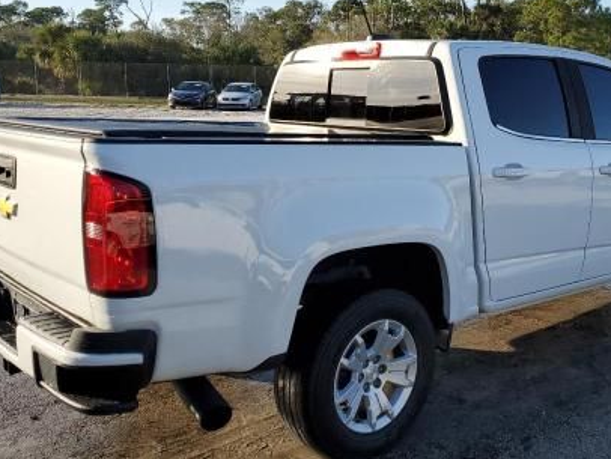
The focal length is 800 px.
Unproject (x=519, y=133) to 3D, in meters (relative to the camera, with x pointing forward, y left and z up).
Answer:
(4.25, -1.15, 0.52)

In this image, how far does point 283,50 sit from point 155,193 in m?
71.2

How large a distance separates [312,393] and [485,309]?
120 centimetres

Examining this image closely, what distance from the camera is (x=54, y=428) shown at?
4.11 m

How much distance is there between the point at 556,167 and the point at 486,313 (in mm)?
913

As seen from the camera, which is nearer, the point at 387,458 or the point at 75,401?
the point at 75,401

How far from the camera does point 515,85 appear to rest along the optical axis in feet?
14.3

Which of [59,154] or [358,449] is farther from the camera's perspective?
[358,449]

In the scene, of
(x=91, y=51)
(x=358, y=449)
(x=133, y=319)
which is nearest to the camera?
(x=133, y=319)

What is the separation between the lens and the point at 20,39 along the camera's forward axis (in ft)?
257

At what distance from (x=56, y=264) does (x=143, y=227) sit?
1.67 ft

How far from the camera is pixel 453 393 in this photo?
4.56 m

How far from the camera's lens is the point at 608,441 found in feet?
12.9

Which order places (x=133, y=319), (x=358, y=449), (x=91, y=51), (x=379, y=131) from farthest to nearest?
(x=91, y=51), (x=379, y=131), (x=358, y=449), (x=133, y=319)

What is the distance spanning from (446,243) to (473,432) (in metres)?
1.03

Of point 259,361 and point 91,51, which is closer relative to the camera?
point 259,361

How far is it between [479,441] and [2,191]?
2.54 meters

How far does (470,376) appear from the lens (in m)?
4.81

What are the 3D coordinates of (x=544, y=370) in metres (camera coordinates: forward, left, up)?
(4.92, -1.50, -0.89)

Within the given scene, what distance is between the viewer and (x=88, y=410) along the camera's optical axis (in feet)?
9.80

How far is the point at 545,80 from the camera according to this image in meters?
4.58

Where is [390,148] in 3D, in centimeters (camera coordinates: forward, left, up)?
(355, -38, 36)

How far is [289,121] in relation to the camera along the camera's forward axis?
528cm
